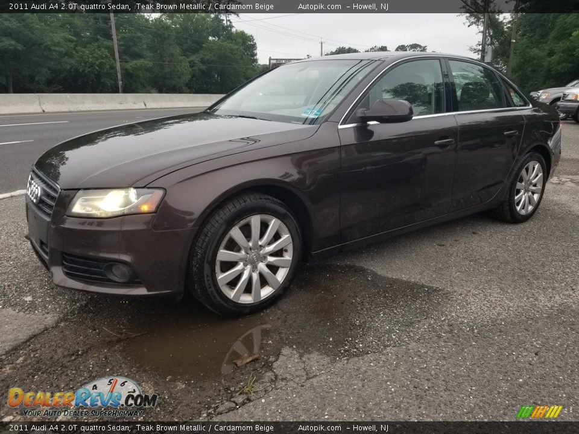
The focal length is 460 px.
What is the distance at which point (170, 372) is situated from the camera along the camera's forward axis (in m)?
2.18

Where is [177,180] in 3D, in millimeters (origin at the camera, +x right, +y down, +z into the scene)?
(-555, -181, 2301)

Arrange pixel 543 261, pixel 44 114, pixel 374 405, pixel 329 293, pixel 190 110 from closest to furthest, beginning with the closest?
1. pixel 374 405
2. pixel 329 293
3. pixel 543 261
4. pixel 44 114
5. pixel 190 110

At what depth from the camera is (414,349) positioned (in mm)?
2389

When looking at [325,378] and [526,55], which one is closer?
[325,378]

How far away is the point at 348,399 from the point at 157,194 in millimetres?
1297

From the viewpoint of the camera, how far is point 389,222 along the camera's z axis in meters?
3.29

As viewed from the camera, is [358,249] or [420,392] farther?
[358,249]

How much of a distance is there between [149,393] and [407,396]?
114 cm

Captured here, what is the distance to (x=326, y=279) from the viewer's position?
3.21 m

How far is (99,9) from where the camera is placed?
37750 millimetres

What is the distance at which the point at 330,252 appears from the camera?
3.03m

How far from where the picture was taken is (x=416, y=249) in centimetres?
375

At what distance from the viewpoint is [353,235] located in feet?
10.2

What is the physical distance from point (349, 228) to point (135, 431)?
176cm

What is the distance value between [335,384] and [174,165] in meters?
1.31

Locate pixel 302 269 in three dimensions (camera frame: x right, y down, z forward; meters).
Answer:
(0.10, 0.38, 3.41)

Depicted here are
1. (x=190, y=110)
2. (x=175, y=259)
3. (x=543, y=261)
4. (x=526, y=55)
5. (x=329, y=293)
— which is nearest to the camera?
(x=175, y=259)

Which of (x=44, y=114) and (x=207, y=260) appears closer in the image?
(x=207, y=260)

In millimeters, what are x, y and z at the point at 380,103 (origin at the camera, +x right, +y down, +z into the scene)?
(585, -732, 2986)

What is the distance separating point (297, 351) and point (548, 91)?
16.8 meters

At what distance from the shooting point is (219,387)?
2074mm

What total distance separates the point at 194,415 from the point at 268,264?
998 mm
